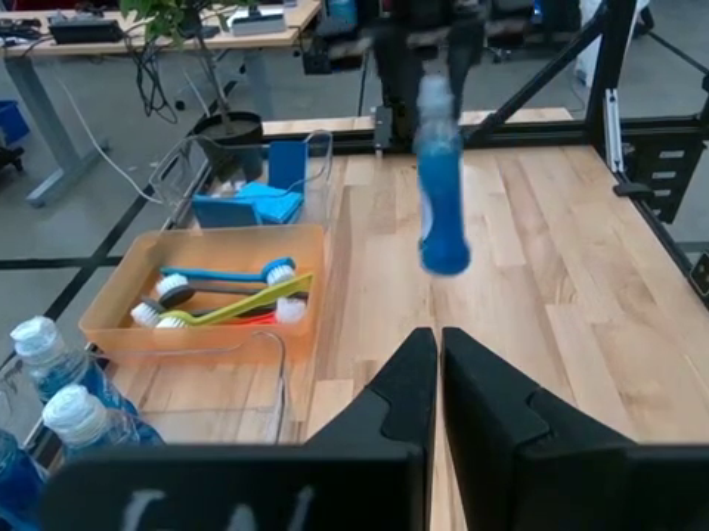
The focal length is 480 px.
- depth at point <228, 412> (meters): 0.51
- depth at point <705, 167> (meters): 2.39
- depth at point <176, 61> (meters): 3.79
